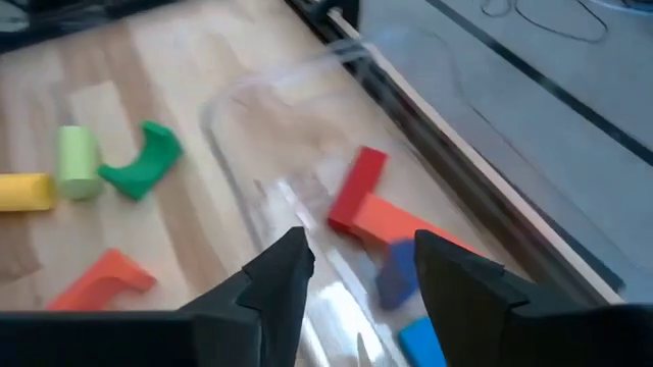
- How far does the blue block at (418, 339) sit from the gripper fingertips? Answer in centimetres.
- approx. 13.8 cm
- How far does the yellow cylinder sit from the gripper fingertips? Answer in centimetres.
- approx. 29.0 cm
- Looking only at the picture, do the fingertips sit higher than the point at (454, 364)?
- yes
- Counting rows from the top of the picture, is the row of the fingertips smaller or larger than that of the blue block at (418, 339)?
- smaller
